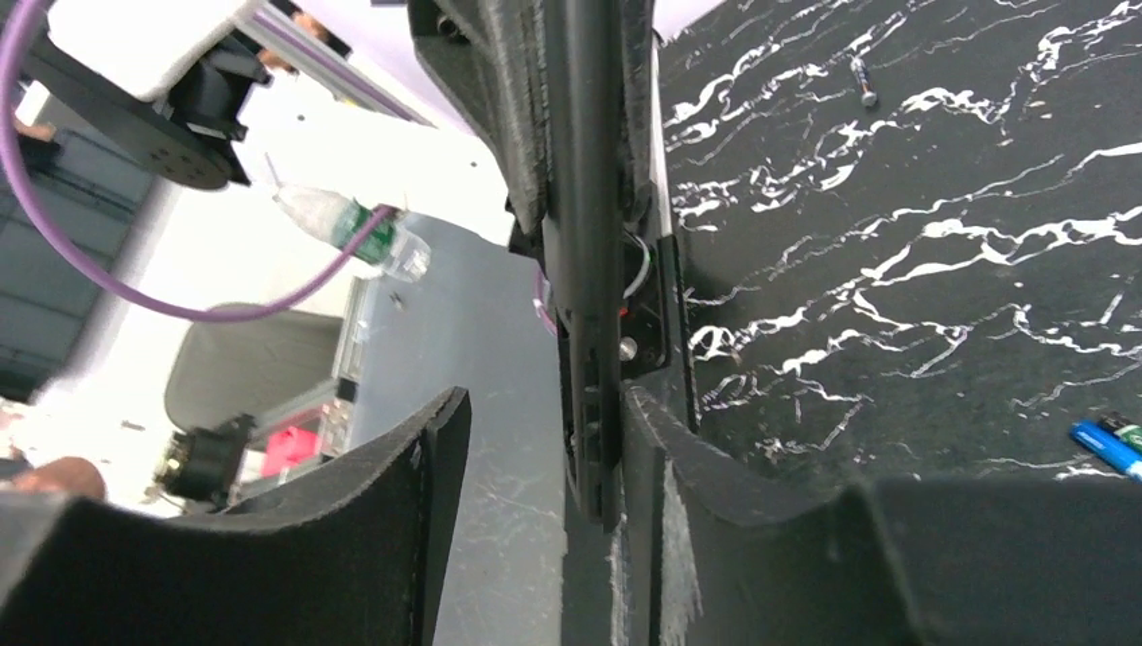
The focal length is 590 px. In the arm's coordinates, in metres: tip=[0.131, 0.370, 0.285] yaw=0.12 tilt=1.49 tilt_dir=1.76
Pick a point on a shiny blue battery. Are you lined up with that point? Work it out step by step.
Shiny blue battery: pixel (1107, 447)
Where the gripper would land if it went straight down: (864, 564)
Offset right in the picture ≈ 0.122 m
Offset up in the picture ≈ 0.032 m
Picture right, in the arm's axes = (cos(yaw), sin(yaw)) = (cos(0.12), sin(0.12)) = (0.993, 0.120)
Picture up, in the arm's axes = (-sin(yaw), cos(yaw)) = (-0.120, 0.993)
Move = offset right × picture right + offset up × picture up = 0.122 × (0.993, 0.120) + 0.032 × (-0.120, 0.993) = (0.117, 0.046) m
New position = tip + move = (0.131, 0.370) + (0.117, 0.046) = (0.248, 0.416) m
Distance to move = √(0.117² + 0.046²) = 0.126 m
Lined up (within 0.02 m)? 0.126 ≥ 0.02, so no
